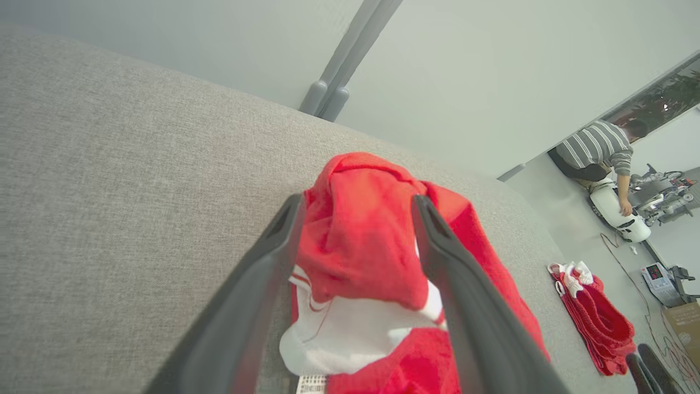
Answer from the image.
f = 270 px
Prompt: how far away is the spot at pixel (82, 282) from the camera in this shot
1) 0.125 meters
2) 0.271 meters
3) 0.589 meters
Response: 1

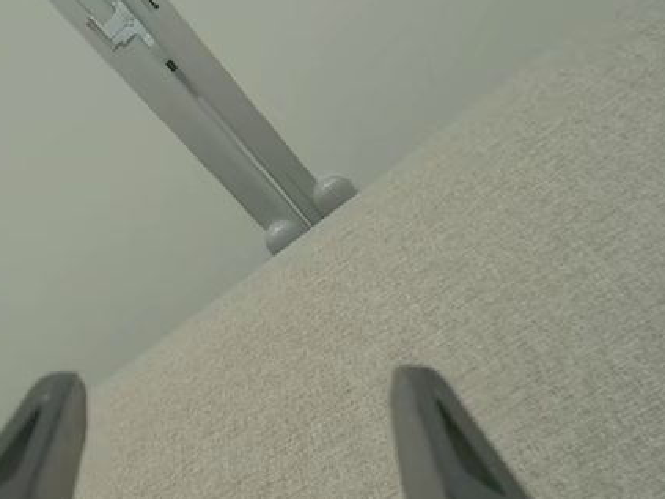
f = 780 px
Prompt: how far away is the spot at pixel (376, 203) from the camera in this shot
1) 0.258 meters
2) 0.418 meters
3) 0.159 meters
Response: 2

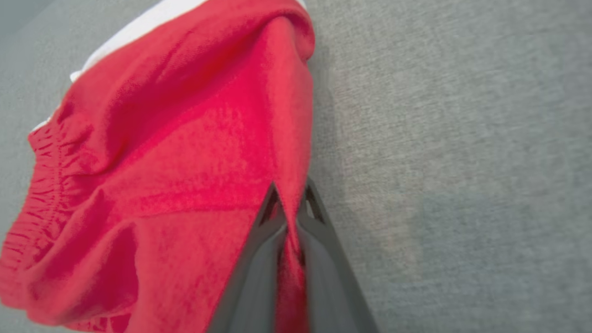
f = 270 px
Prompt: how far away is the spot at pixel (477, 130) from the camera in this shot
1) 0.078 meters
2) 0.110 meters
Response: 2

